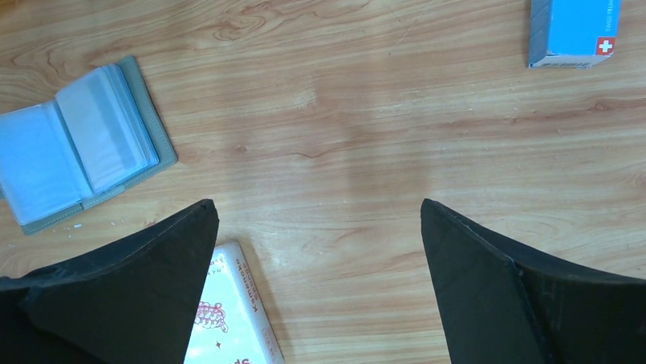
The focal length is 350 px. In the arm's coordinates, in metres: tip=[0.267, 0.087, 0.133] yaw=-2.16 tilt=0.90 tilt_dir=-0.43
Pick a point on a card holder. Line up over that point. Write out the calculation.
Card holder: at (70, 150)
Where the gripper would land: (342, 194)
Gap right in the picture: about -0.236 m
Gap up in the picture: about 0.036 m
Picture right, in the arm's axes = (cos(yaw), sin(yaw)) = (cos(-2.16), sin(-2.16)) = (-0.556, -0.831)
Picture up, in the arm's axes = (-sin(yaw), cos(yaw)) = (0.831, -0.556)
Move = gap right * picture right + gap up * picture up = -0.236 * (-0.556, -0.831) + 0.036 * (0.831, -0.556) = (0.161, 0.176) m
Target = tip + move = (0.267, 0.087) + (0.161, 0.176) = (0.428, 0.263) m
Distance to move = sqrt(0.161^2 + 0.176^2) = 0.239 m
Lined up before moving (within 0.02 m)? 0.239 >= 0.02, so no
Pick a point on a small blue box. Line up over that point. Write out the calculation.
Small blue box: at (576, 19)
Where the gripper would land: (342, 194)
Gap right in the picture: about 0.149 m
Gap up in the picture: about 0.109 m
Picture right, in the arm's axes = (cos(yaw), sin(yaw)) = (cos(-2.16), sin(-2.16)) = (-0.556, -0.831)
Picture up, in the arm's axes = (-sin(yaw), cos(yaw)) = (0.831, -0.556)
Move = gap right * picture right + gap up * picture up = 0.149 * (-0.556, -0.831) + 0.109 * (0.831, -0.556) = (0.008, -0.184) m
Target = tip + move = (0.267, 0.087) + (0.008, -0.184) = (0.275, -0.097) m
Distance to move = sqrt(0.008^2 + (-0.184)^2) = 0.184 m
Lined up before moving (within 0.02 m)? 0.184 >= 0.02, so no
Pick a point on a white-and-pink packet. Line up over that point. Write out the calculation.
White-and-pink packet: at (225, 317)
Where the gripper would land: (342, 194)
Gap right in the picture: about -0.084 m
Gap up in the picture: about -0.091 m
Picture right, in the arm's axes = (cos(yaw), sin(yaw)) = (cos(-2.16), sin(-2.16)) = (-0.556, -0.831)
Picture up, in the arm's axes = (-sin(yaw), cos(yaw)) = (0.831, -0.556)
Move = gap right * picture right + gap up * picture up = -0.084 * (-0.556, -0.831) + (-0.091) * (0.831, -0.556) = (-0.029, 0.120) m
Target = tip + move = (0.267, 0.087) + (-0.029, 0.120) = (0.238, 0.207) m
Distance to move = sqrt((-0.029)^2 + 0.120^2) = 0.123 m
Lined up before moving (within 0.02 m)? 0.123 >= 0.02, so no
